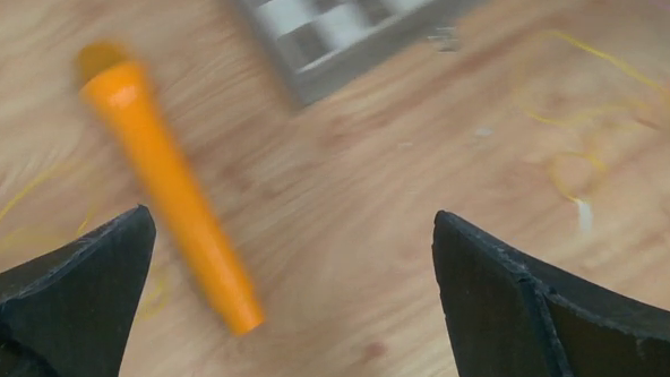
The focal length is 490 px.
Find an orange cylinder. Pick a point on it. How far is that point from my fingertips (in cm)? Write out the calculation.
Where the fingertips would meet: pixel (290, 220), depth ≈ 14.9 cm
Orange cylinder: pixel (118, 91), depth ≈ 34.3 cm
Ahead = object depth - fingertip depth = 34.3 - 14.9 = 19.4 cm
Right of the fingertips ≈ -12.3 cm
Down from the fingertips ≈ -6.8 cm
Total distance = √(ahead² + right² + down²) = √(19.4² + (-12.3)² + (-6.8)²) = 24.0 cm
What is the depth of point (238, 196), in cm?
38.0
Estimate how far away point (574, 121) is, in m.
0.420
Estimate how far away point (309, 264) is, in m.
0.375
